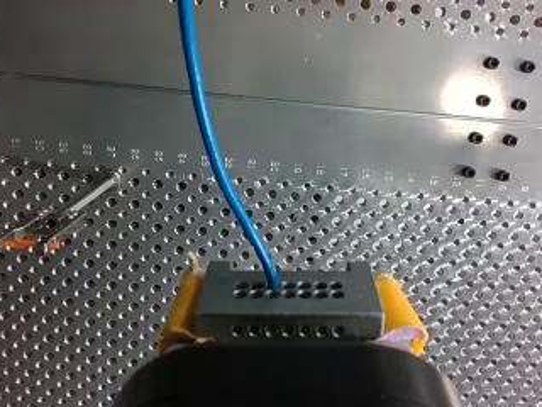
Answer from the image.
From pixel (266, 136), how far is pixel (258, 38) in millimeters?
78
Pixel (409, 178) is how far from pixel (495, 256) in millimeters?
112
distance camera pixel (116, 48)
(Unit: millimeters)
416
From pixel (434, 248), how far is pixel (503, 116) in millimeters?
127
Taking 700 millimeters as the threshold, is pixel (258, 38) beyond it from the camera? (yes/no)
No.
